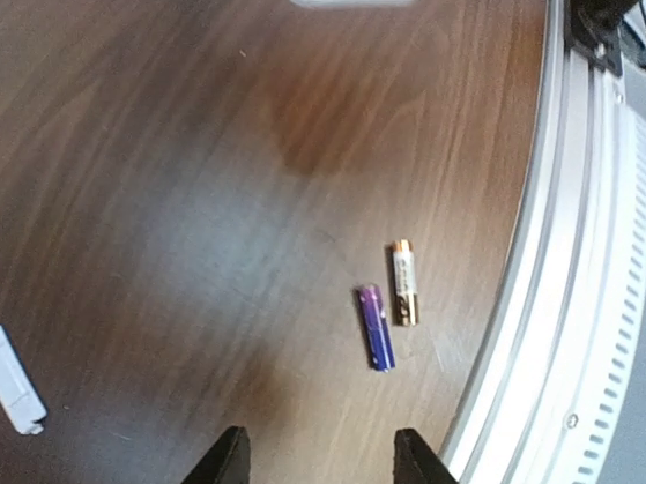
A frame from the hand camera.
Prompt: is the gold battery near (x=403, y=261) on the right or left of the robot hand in this shot?
Response: Right.

Prompt: Hey, how would you shift the purple battery near (x=370, y=299) so it ends up where the gold battery near (x=403, y=261) is? Use the camera's left/right, up/down and forward/back. Measure in m. A rough figure will do.
Response: Right by 0.02 meters, up by 0.02 meters and forward by 0.01 meters.

